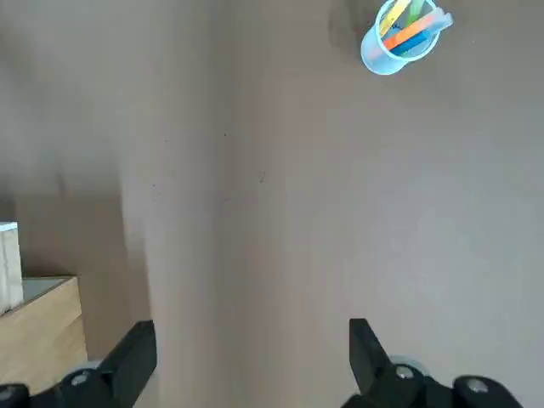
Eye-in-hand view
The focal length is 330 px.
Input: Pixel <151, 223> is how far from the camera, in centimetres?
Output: 59.5
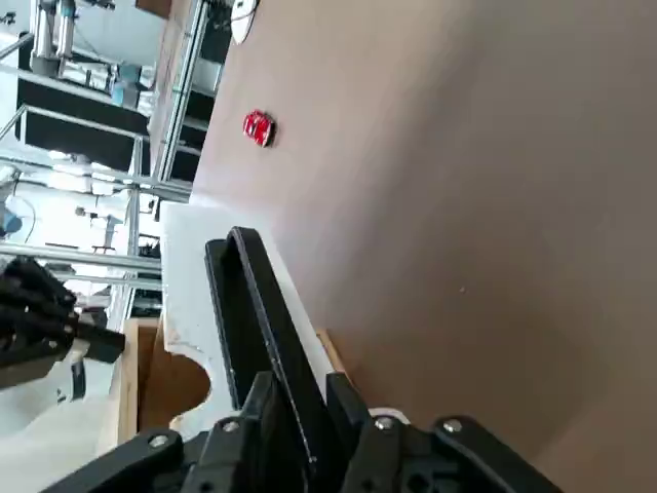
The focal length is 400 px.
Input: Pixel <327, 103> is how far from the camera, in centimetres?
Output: 53.7
